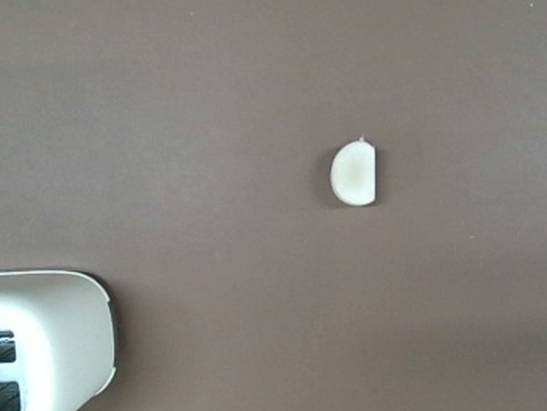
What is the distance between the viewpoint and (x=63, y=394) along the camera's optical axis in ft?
1.63

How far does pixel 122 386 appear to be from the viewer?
0.64 m

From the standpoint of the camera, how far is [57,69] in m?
0.64

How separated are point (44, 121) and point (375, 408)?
1.511 ft

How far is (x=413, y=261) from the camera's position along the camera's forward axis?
62.4cm

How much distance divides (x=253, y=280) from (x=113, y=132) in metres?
0.21

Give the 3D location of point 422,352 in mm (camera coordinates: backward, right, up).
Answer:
(-623, 157, -154)

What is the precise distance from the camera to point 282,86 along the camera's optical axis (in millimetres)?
632

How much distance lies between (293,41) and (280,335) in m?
0.30

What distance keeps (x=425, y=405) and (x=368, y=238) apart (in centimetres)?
18.7

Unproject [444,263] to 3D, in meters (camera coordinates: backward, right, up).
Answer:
(-0.623, 0.178, -0.060)

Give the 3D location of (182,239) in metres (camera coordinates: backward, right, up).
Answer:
(-0.636, -0.095, -0.037)

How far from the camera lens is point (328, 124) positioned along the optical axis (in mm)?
630

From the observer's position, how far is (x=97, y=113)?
25.23 inches

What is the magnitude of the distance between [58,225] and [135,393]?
195 mm

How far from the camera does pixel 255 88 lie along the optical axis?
0.63m

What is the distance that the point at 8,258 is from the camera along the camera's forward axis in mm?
644

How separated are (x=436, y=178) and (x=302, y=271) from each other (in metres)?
0.17
